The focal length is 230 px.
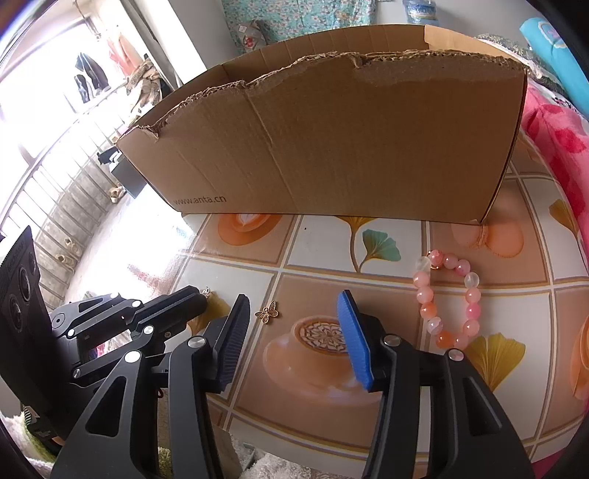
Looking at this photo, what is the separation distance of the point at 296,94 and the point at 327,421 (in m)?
0.166

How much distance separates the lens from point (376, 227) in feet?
0.488

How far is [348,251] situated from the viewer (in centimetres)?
14.7

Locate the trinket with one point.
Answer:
[206, 292]

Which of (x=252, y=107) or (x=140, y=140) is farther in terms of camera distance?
(x=140, y=140)

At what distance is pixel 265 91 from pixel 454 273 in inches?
5.75

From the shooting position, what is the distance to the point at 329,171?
0.424 feet

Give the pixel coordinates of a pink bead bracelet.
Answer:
[449,299]

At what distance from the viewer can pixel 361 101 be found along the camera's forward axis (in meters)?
0.084

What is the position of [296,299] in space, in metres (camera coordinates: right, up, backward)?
(0.003, -0.034, -0.140)

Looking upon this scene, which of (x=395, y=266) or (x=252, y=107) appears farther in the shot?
(x=395, y=266)

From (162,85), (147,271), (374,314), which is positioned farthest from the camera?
(162,85)

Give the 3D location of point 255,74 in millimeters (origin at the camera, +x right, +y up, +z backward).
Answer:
(-54, 252, -267)

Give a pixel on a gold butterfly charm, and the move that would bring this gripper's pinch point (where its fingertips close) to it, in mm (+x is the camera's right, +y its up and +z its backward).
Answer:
[268, 313], offset (-16, -8, -11)

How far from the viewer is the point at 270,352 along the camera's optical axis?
4.93 inches

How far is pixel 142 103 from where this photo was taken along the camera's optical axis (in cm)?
130.8

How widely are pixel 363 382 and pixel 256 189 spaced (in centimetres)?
14.1

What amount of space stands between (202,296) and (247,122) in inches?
4.59

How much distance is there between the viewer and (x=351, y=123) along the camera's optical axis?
97mm

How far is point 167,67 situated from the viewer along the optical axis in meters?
1.176
